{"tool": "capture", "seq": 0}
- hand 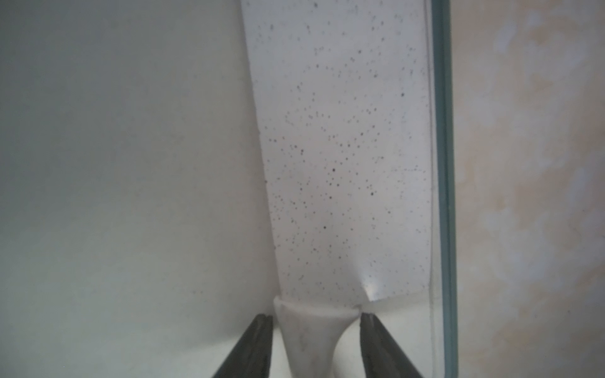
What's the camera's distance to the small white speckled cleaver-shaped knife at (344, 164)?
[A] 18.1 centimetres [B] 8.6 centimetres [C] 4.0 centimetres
B
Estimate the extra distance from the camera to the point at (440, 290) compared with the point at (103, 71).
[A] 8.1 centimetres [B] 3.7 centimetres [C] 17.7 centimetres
B
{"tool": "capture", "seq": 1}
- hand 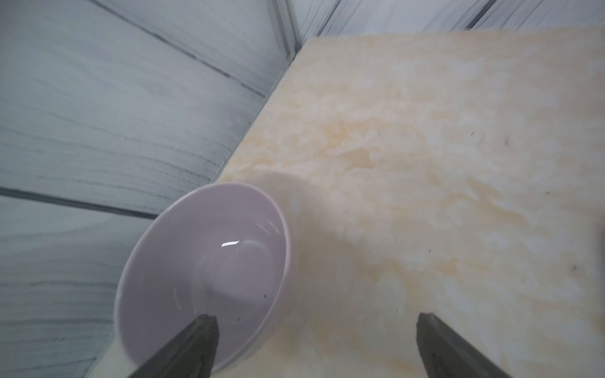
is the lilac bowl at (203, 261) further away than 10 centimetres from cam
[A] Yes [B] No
A
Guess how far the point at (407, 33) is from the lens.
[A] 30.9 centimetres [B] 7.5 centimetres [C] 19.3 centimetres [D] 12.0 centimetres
A
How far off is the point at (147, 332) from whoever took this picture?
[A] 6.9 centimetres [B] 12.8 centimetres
B
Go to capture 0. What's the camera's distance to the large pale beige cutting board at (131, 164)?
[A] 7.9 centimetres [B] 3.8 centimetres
A
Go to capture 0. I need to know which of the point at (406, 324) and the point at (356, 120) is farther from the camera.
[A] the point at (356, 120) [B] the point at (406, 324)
B
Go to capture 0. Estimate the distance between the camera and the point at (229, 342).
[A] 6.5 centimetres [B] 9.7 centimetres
B
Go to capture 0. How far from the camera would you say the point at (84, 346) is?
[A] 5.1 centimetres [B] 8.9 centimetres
B
